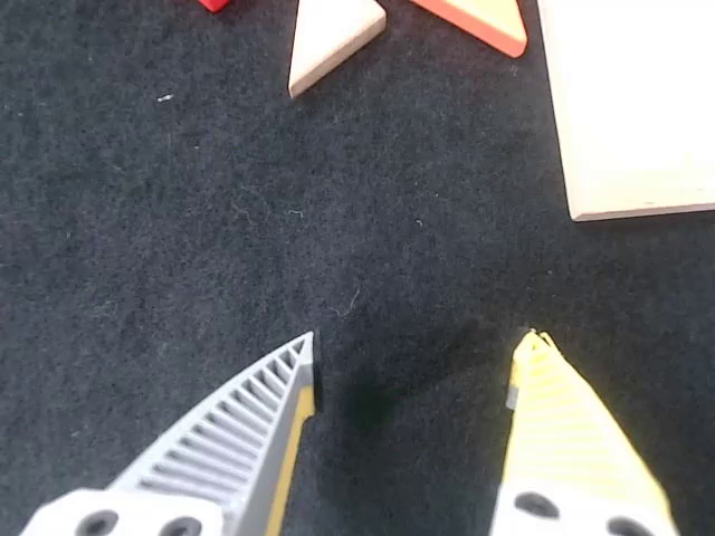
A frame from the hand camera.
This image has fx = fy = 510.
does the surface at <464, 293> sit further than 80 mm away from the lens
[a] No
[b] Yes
b
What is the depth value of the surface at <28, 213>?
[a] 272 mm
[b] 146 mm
b
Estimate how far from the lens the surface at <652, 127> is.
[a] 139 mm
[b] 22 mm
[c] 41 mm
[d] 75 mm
a
